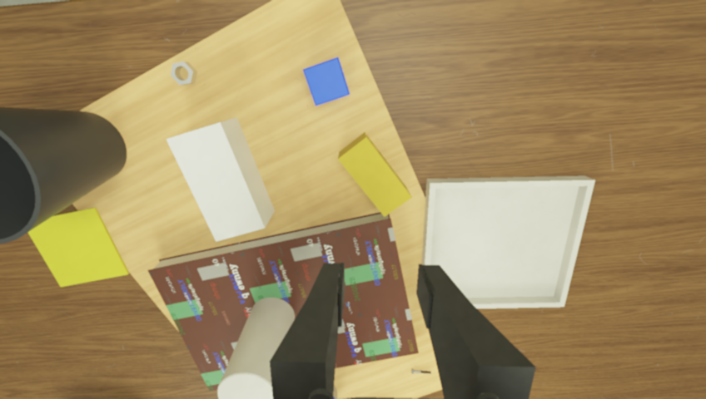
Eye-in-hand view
> Align with the block @ (326, 81): left or right?
1: right
2: left
2
> Align with the nut: left or right?
1: right
2: left
2
> Align with the book: left or right?
1: right
2: left
2
> Align with the cup: left or right?
1: right
2: left
2
> Align with the cylinder: left or right?
1: left
2: right
1
